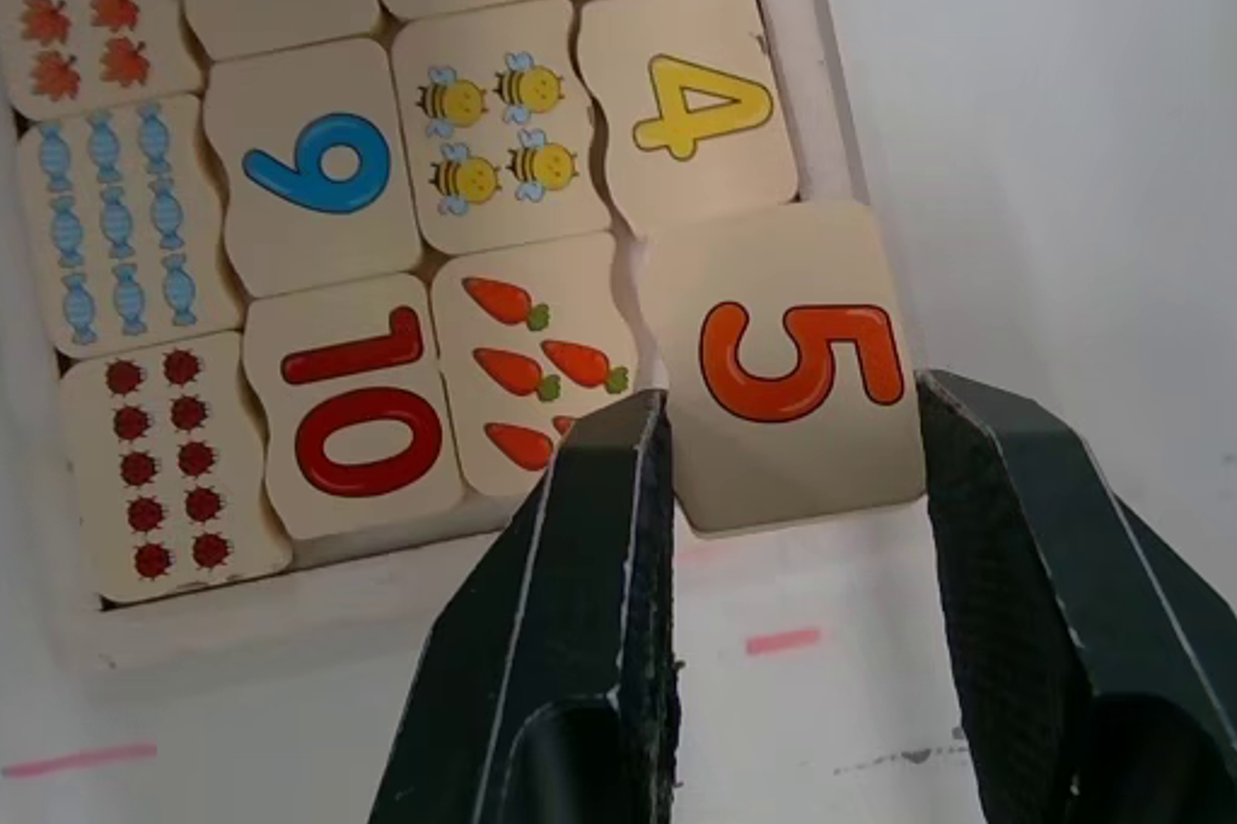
Q1. Determine the physical width of the ice-lolly picture tile at pixel (x=163, y=433). Give it in m. A rough figure will do. Digits only.
A1. 0.03

